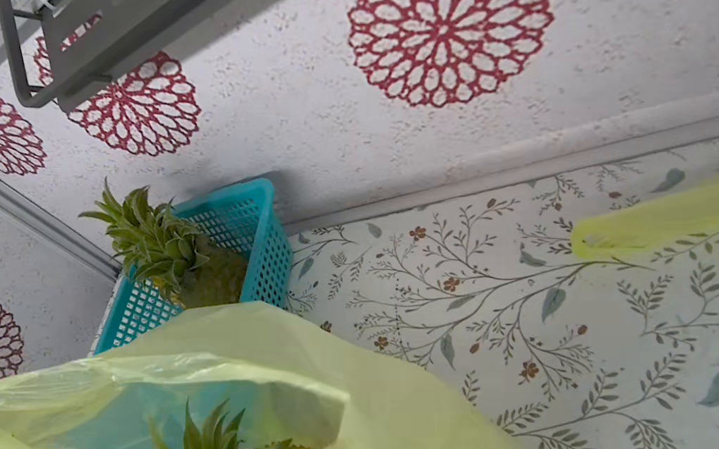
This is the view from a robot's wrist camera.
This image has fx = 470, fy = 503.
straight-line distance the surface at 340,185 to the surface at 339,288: 139 mm
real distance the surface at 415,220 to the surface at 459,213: 50 mm
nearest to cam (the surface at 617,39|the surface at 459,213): the surface at 617,39
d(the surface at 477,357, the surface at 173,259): 315 mm
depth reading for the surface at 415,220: 587 mm
